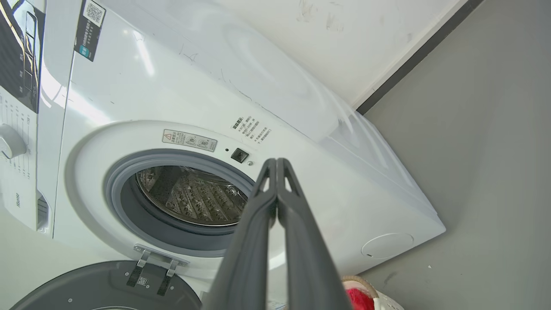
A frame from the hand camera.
direct distance pixel (446, 194)–pixel (86, 36) (cm) = 73.0
pixel (446, 194) distance from viewpoint (cm) = 50.6
more distant: pixel (480, 206) or pixel (69, 65) = pixel (480, 206)
nearer the camera, pixel (360, 30) or pixel (86, 36) = pixel (86, 36)
distant one of pixel (235, 63), pixel (166, 109) = pixel (235, 63)
